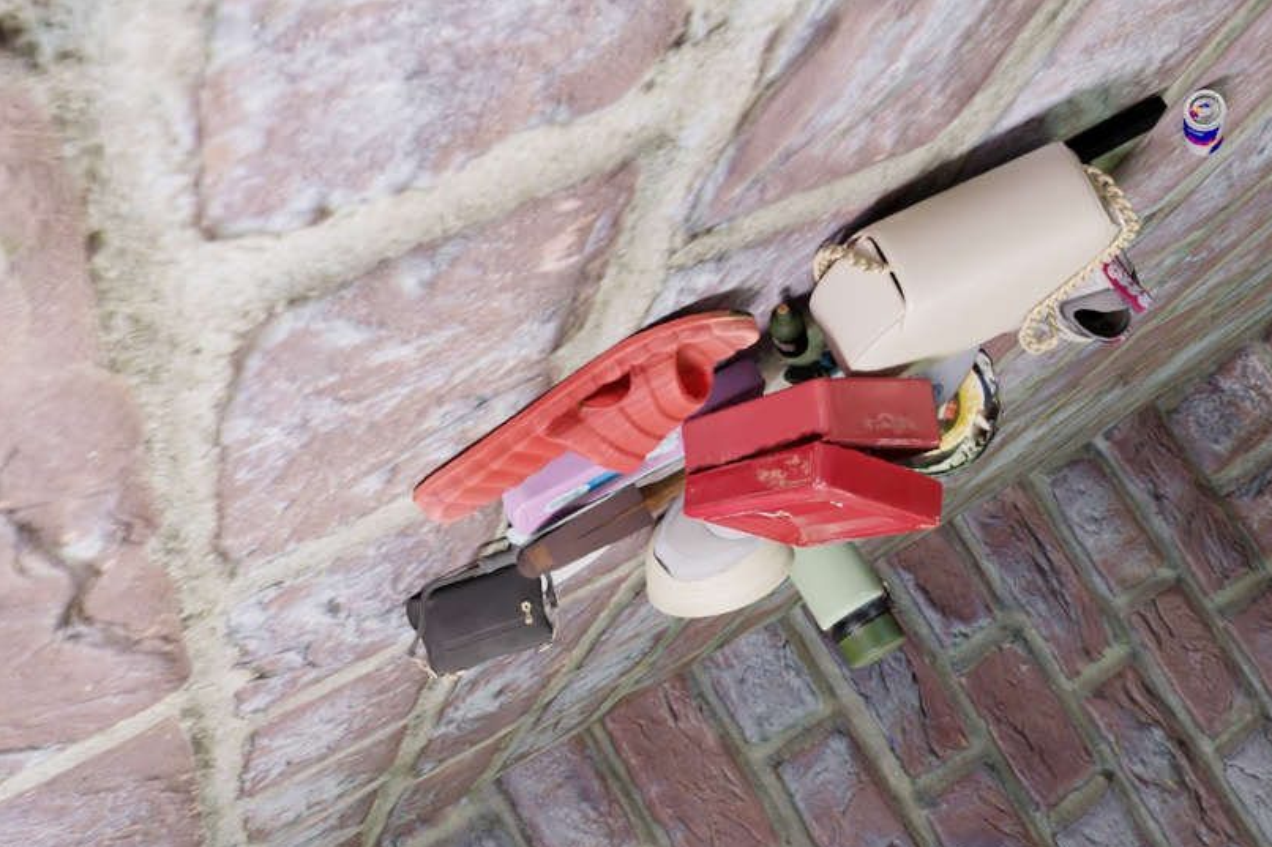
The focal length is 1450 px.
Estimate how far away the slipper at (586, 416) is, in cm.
92.7
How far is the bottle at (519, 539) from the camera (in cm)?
117.3
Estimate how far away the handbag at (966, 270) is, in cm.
100.2
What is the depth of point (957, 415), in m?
1.27
